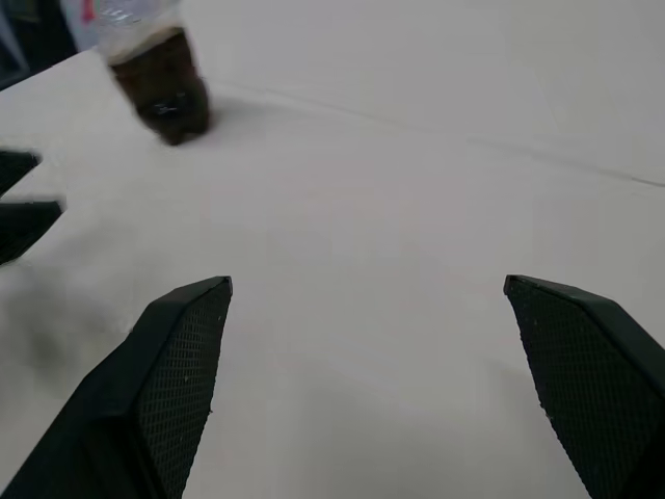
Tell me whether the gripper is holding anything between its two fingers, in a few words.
No, it's empty.
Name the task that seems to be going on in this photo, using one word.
Grasping
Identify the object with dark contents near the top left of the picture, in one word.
Bottle
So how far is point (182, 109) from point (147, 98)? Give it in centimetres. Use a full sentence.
From point (182, 109) to point (147, 98) it is 2.8 cm.
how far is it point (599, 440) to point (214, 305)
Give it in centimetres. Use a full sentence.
The distance separating point (599, 440) and point (214, 305) is roughly 7.6 cm.
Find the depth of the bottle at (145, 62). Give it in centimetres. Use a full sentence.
From the viewpoint of this photo, the bottle at (145, 62) is 31.2 cm away.
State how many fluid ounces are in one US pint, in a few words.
16 fluid ounces
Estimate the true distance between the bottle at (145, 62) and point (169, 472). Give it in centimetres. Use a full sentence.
The actual distance between the bottle at (145, 62) and point (169, 472) is close to 32.5 cm.
